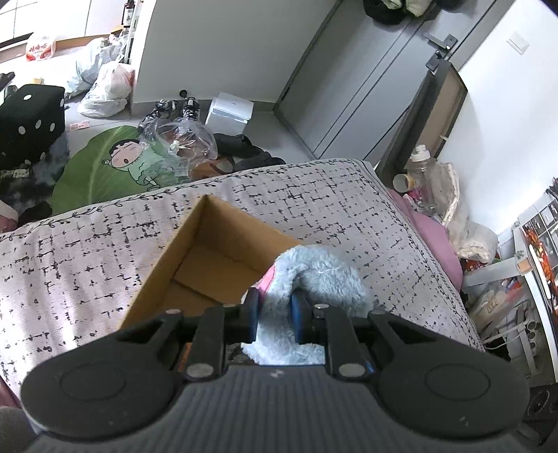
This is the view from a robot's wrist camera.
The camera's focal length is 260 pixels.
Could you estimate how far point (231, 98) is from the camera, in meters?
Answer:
1.213 meters
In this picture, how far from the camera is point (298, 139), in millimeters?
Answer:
1478 millimeters
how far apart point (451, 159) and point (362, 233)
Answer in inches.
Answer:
28.9 inches
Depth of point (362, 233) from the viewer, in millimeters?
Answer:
505 millimeters
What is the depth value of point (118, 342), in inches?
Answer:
2.5 inches
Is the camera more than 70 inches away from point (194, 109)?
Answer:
no
